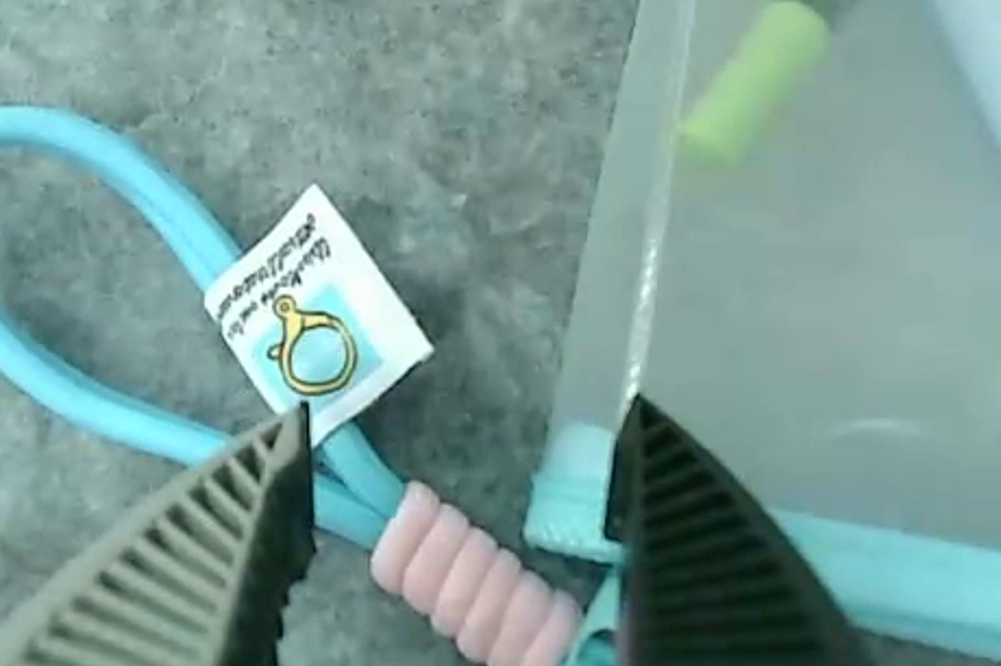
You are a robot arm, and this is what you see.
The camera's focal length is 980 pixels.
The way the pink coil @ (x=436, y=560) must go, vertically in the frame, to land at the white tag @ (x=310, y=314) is up.
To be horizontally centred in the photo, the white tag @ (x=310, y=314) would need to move right.
